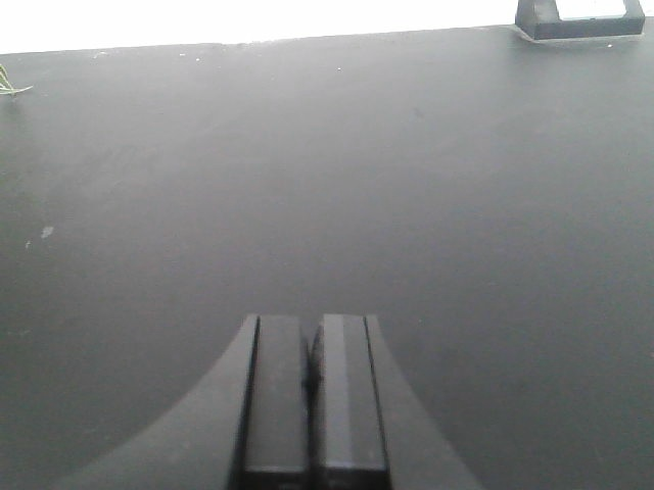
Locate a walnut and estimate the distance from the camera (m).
Not in the image.

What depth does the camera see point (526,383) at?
0.253 m.

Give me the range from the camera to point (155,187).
0.449 m.

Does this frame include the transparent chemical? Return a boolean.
False

